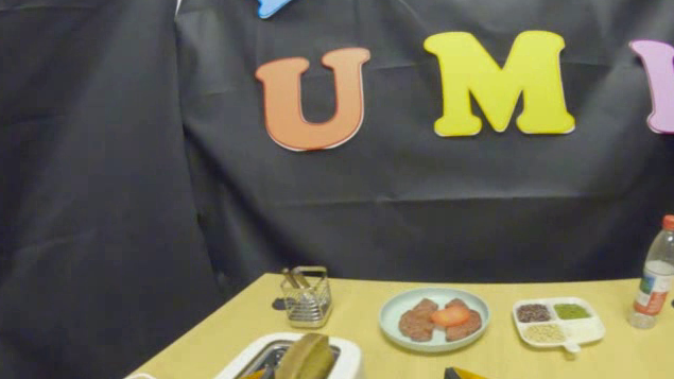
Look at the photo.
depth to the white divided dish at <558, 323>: 455 millimeters
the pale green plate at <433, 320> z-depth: 538 millimeters
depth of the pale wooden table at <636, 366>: 288 millimeters
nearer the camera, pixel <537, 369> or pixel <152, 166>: pixel <537, 369>
